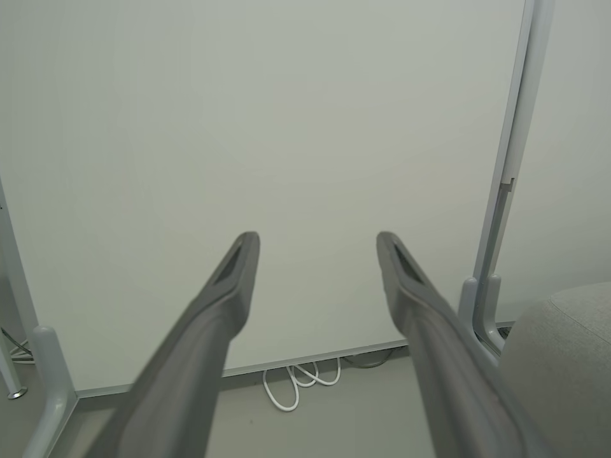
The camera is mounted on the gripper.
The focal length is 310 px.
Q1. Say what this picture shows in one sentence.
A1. The picture shows a gripper's two grey fingers in front of a blank white board on a metal stand, with cables on the floor beneath it.

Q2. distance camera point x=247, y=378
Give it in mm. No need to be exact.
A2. It's roughly 807 millimetres from the lens.

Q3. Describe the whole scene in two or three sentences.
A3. Two grey gripper fingers reach forward toward a large, blank white board held in a metal frame with curved feet. Below the board, a looped white cable and a dark cable lie on the grey floor. A rounded grey upholstered piece sits at the right edge, with a pale wall behind it.

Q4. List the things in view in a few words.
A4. Gripper fingers, white board, metal frame, cables, grey floor, grey upholstered piece, wall

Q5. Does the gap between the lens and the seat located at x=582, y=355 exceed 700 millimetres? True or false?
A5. false

